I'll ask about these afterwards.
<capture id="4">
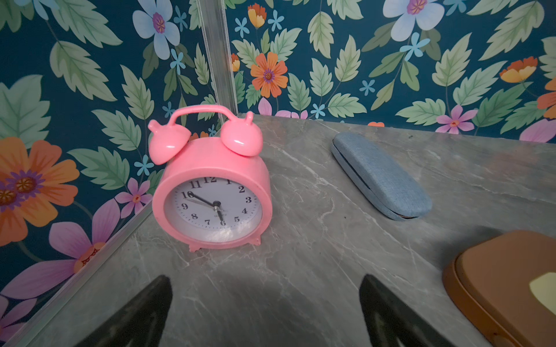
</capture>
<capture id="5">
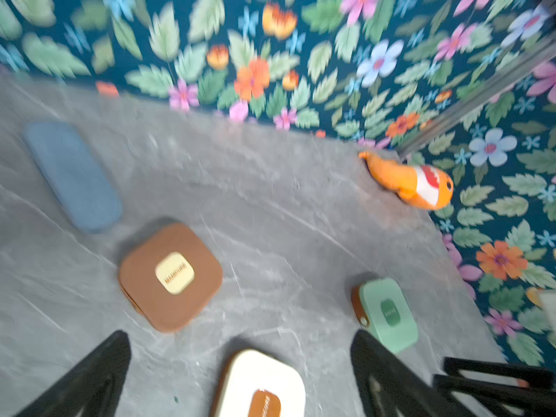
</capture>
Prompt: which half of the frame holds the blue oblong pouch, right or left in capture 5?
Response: left

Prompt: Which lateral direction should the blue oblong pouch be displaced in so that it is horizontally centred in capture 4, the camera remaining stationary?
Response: left

